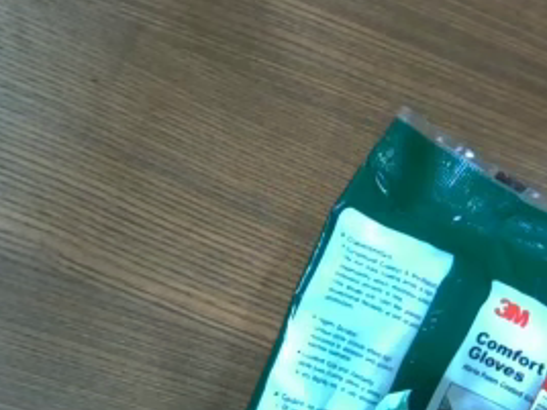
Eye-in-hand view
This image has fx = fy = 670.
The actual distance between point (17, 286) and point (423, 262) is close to 0.161m.
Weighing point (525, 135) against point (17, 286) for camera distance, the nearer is point (17, 286).
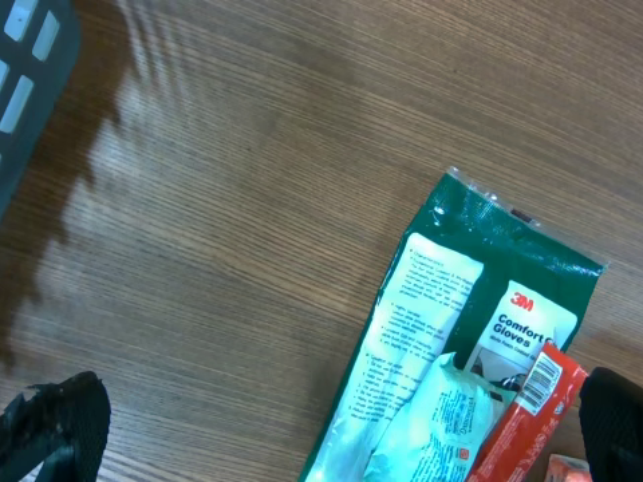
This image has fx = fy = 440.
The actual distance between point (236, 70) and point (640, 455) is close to 0.264m.
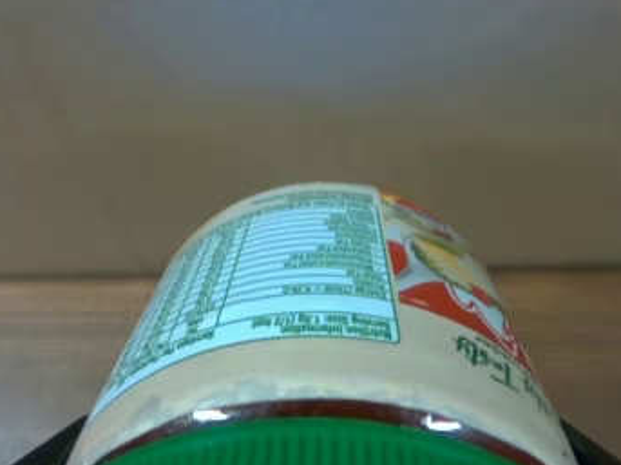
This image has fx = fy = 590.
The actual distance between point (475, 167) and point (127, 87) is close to 0.139m.
